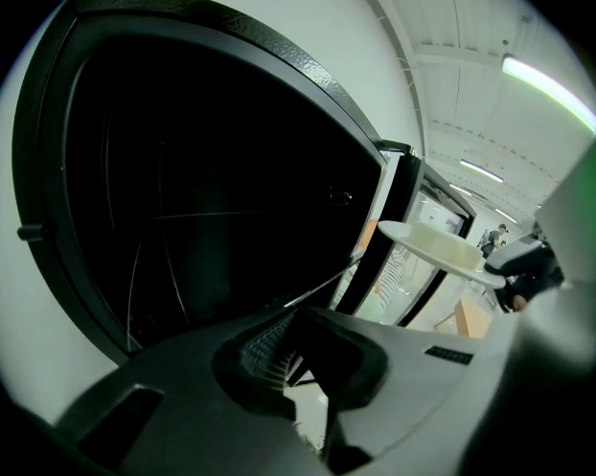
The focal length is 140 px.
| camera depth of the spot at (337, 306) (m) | 0.332 |
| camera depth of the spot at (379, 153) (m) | 0.179 |
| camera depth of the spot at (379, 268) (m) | 0.240 |
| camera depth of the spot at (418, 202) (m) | 0.228 |
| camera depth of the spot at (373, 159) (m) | 0.175 |
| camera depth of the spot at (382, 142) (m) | 0.171 |
